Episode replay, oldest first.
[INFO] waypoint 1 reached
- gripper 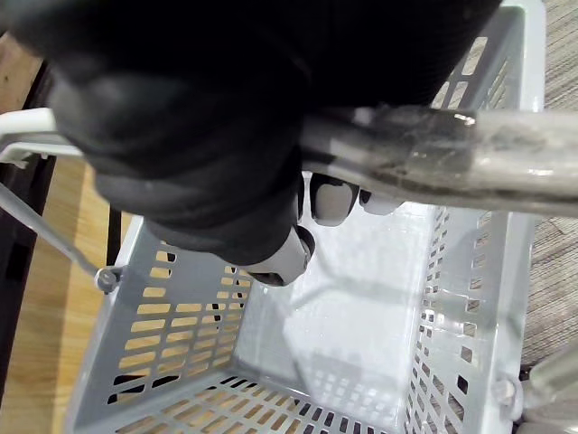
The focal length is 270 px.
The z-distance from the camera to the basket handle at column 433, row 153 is 52 mm.
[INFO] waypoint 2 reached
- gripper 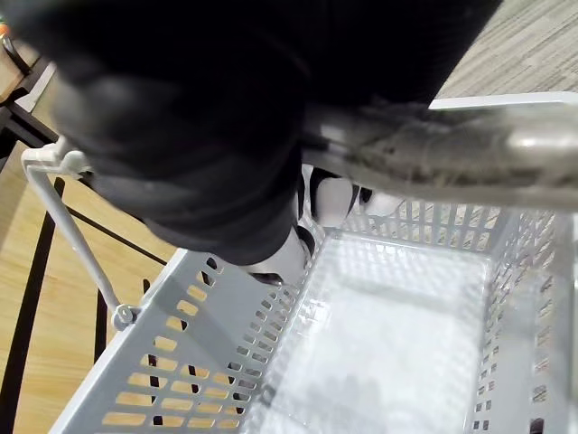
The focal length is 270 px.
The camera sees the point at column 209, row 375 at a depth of 254 mm.
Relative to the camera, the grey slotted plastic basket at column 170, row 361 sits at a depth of 219 mm.
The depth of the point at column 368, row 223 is 343 mm.
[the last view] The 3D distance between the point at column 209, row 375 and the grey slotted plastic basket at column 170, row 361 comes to 52 mm.
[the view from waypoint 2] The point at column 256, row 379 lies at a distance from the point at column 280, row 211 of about 299 mm.
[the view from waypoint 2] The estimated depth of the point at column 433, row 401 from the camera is 253 mm.
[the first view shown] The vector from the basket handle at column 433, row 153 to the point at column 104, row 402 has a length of 267 mm.
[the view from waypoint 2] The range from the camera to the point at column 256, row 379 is 308 mm.
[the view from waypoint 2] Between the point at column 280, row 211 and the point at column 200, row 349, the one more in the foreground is the point at column 280, row 211.
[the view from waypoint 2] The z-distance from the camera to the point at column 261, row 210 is 65 mm.
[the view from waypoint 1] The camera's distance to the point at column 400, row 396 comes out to 294 mm.
